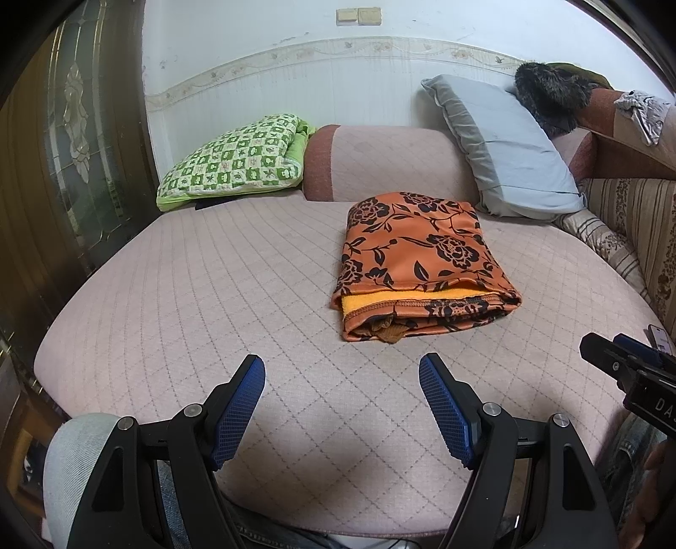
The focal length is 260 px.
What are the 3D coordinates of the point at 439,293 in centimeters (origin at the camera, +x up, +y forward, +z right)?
(-1.0, 30.1, 12.3)

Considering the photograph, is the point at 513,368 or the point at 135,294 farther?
the point at 135,294

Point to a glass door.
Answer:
[76,148]

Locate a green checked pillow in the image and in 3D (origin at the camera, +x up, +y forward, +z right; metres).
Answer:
(237, 161), at (0.398, 0.728, -0.323)

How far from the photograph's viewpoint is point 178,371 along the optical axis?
262 mm

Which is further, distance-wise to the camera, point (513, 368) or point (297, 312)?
point (297, 312)

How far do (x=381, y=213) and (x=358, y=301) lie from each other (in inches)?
7.53

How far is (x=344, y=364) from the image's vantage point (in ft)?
0.901

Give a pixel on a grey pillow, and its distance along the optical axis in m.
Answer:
[507, 148], 0.505 m

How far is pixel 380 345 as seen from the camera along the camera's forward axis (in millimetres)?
295

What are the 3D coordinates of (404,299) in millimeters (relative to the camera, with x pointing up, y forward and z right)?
(-17, 289, 75)

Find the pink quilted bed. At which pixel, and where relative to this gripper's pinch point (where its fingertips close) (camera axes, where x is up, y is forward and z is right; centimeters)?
(211, 296), offset (1.6, 25.9, -20.4)

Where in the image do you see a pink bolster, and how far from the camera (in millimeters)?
(380, 165), 663 millimeters

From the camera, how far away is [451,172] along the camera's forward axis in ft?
2.066

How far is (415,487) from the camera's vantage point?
0.527 ft

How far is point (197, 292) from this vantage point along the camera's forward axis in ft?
1.318

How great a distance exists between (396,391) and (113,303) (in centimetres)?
53.5

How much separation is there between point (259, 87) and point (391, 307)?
44.87 inches

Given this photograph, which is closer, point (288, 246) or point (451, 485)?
point (451, 485)

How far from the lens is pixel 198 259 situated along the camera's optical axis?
19.58 inches

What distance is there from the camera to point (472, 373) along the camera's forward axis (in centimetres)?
24.6

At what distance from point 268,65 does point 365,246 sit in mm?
1045
